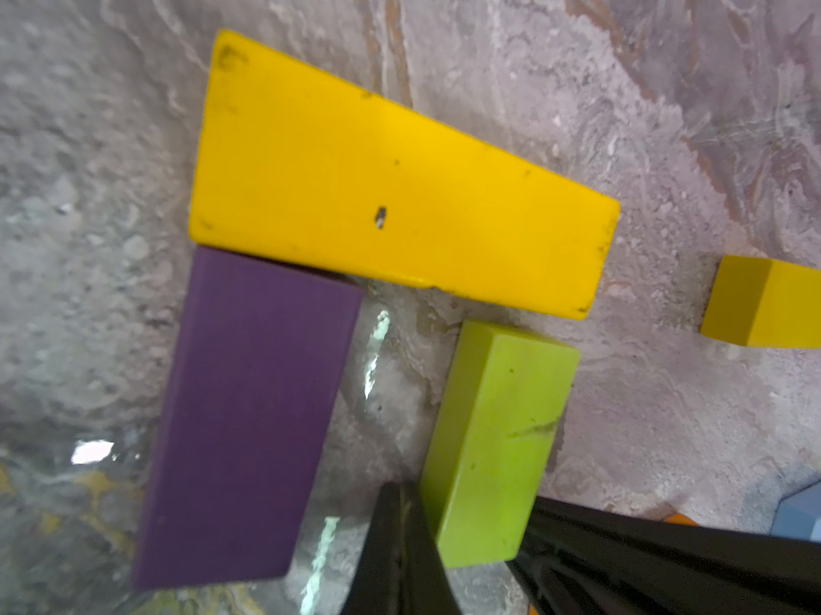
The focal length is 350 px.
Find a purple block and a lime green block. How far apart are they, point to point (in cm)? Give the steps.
Purple block: at (252, 420), depth ≈ 6.3 cm
Lime green block: at (492, 442), depth ≈ 8.6 cm
Gap across the image ≈ 5.1 cm
Depth gap = 8.6 − 6.3 = 2.3 cm
Distance = √(gap across the image² + depth gap²) = √(5.1² + 2.3²) = 5.6 cm
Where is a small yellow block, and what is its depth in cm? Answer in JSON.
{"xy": [771, 304], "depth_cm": 12.2}
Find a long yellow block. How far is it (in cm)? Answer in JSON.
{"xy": [391, 181], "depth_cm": 6.3}
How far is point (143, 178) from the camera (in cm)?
6.2
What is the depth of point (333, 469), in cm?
8.8
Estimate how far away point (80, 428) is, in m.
0.066
